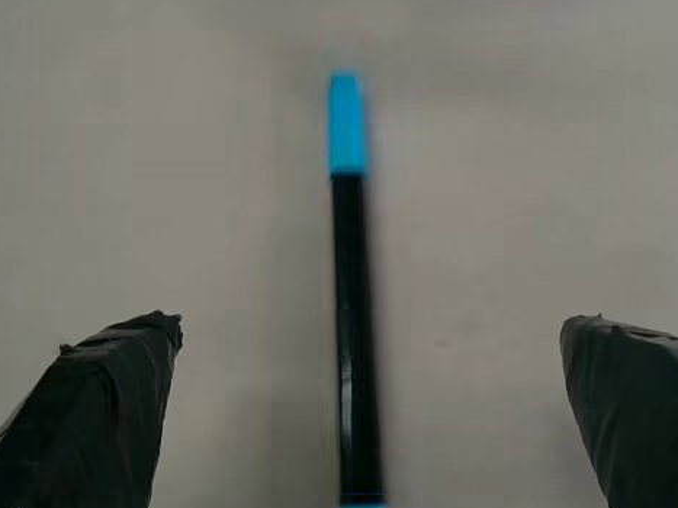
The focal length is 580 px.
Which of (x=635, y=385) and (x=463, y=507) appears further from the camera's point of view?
(x=463, y=507)

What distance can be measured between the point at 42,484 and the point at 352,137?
0.387 ft

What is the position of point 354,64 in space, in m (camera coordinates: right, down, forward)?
(0.005, -0.056, 0.172)

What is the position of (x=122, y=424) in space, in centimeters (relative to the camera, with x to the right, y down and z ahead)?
(-2.8, 2.2, 7.2)

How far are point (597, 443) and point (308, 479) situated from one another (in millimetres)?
62

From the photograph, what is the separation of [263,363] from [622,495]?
7.9 cm

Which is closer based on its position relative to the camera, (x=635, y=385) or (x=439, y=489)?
(x=635, y=385)

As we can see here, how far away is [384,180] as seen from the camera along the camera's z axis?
15.7cm

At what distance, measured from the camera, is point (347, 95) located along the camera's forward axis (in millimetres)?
161

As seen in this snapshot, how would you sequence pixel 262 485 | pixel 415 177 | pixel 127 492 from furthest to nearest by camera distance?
pixel 415 177 > pixel 262 485 > pixel 127 492

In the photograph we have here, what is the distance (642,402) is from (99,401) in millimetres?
70

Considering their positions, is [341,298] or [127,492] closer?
[127,492]

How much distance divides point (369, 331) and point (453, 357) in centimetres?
2.1

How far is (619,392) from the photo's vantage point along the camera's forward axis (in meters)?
0.082

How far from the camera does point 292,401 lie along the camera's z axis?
13.0 centimetres

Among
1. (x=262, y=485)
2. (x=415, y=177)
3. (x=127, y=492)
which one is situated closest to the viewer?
(x=127, y=492)

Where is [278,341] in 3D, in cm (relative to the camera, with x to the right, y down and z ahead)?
(-1.5, 2.1, 13.6)

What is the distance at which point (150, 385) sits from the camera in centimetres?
8.3

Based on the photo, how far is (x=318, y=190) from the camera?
0.154 metres

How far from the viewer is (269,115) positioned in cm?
16.3

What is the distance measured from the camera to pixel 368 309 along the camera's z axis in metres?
0.140

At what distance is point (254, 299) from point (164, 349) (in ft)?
0.161

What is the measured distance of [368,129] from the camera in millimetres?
163
